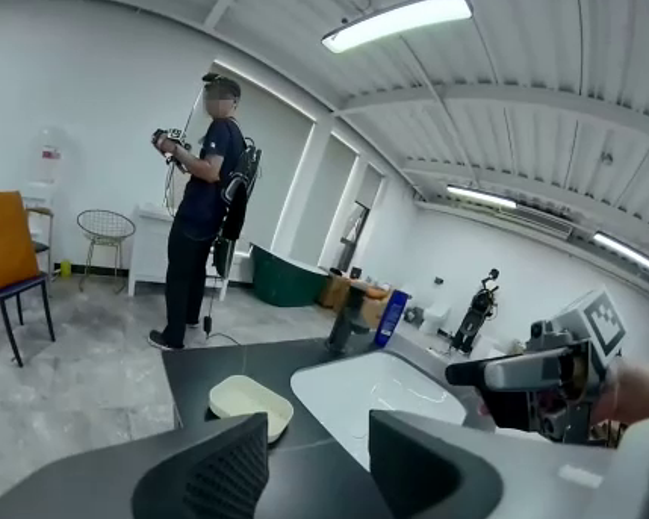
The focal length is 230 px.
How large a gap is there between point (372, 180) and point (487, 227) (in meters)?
2.67

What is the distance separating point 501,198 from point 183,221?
13.771 feet

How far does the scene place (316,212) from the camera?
3.76 meters

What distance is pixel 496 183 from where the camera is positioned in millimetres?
3068

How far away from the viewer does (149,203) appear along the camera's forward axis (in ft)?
6.95

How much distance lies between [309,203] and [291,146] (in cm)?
89.0

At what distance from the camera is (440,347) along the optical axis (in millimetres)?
3687

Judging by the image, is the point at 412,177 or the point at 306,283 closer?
the point at 306,283

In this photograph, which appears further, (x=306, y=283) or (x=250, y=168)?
(x=306, y=283)

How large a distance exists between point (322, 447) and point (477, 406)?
0.52 meters

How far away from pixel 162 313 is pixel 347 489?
2099mm

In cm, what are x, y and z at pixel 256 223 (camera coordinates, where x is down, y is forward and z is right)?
(-52.1, 315.4, -94.1)

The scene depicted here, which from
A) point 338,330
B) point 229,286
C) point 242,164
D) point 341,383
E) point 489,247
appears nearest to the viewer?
point 341,383

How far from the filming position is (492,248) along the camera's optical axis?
427.1cm

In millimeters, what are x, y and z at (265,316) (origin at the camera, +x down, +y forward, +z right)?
(633, 2451, -666)

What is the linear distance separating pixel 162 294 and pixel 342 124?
3465mm

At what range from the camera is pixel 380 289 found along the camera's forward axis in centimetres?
327.5

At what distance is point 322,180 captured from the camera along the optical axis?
3651mm

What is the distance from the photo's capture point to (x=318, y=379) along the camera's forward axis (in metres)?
0.41

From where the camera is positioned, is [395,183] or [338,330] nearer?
[338,330]

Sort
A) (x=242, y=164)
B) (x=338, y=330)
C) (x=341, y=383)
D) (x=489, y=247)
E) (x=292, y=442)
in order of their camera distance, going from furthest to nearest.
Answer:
(x=489, y=247) > (x=242, y=164) > (x=338, y=330) > (x=341, y=383) > (x=292, y=442)

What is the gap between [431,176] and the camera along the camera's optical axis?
4344mm

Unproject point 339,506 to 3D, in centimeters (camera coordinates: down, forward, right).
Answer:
(27.0, 16.3, 1.8)
